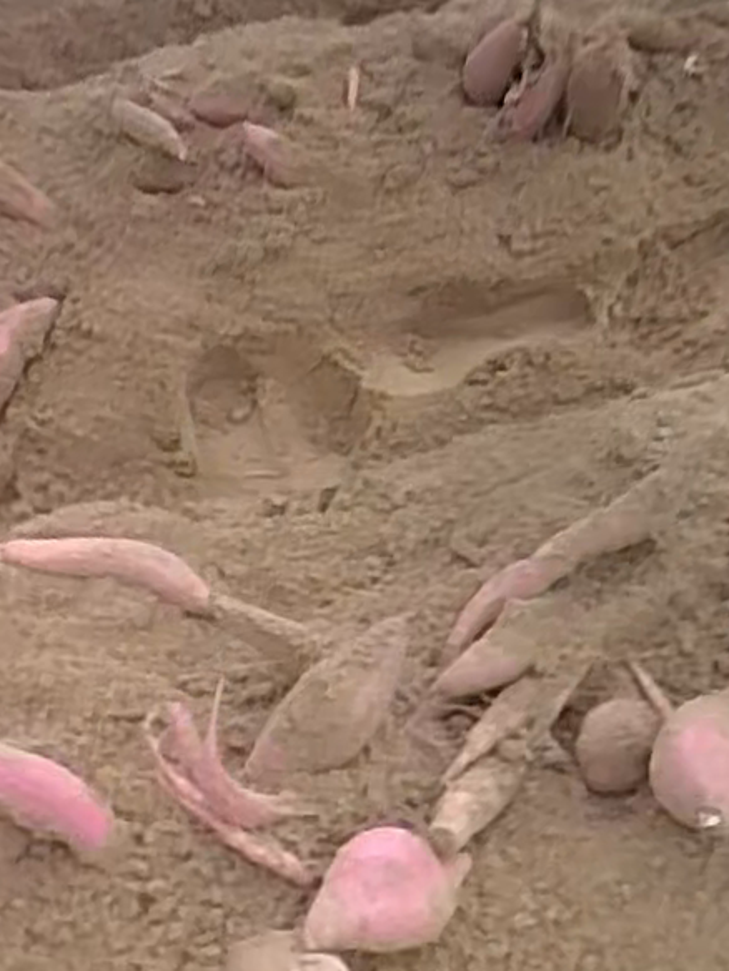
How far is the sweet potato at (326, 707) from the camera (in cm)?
90.4
